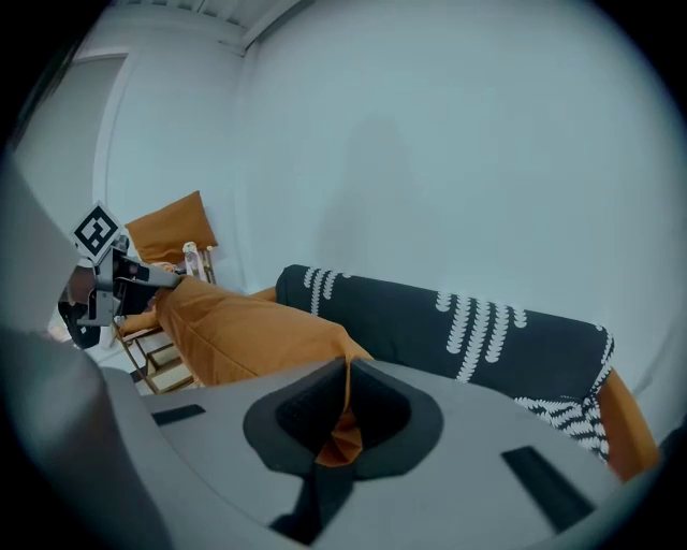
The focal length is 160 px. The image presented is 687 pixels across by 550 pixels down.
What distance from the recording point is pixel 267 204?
3.103 feet

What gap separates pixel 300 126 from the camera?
667mm

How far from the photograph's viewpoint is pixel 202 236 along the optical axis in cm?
92.0

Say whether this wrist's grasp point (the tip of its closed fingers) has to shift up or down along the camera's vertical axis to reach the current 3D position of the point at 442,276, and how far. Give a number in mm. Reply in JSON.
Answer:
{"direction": "up", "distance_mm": 46}

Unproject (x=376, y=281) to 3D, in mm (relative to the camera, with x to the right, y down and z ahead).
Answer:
(123, 30, 659)

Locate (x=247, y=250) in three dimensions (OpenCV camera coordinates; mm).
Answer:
(-799, -192, 1202)

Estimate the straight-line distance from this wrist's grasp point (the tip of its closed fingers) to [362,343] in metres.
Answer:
0.608

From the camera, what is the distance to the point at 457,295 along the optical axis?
19.93 inches

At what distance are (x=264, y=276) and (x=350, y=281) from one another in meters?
0.795

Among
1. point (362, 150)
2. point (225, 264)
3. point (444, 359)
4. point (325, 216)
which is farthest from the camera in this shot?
point (225, 264)

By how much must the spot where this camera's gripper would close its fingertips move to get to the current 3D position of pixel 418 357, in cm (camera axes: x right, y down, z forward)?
(26.9, 24.8, 42.4)

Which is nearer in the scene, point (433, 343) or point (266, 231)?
point (433, 343)

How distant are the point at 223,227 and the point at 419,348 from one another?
1.489 metres

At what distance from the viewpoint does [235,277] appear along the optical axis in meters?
1.239

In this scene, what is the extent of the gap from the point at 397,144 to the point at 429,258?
42.9 centimetres

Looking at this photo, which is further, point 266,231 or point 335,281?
point 266,231

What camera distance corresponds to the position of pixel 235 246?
1.193m

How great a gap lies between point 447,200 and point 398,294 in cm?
37.0

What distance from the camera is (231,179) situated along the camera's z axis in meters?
1.045

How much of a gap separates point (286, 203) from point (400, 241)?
2.192 feet

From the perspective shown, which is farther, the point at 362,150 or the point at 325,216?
the point at 325,216

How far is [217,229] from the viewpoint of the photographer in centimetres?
105.1

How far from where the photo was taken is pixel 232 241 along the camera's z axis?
116.5 cm

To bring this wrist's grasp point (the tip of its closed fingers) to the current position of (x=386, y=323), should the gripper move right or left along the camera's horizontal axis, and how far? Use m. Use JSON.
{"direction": "right", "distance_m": 0.163}

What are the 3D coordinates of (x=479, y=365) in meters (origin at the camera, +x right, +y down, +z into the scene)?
(0.446, 0.306, 0.414)

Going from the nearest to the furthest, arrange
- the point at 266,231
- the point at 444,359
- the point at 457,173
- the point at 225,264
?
the point at 457,173
the point at 444,359
the point at 266,231
the point at 225,264

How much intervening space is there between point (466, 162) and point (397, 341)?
662mm
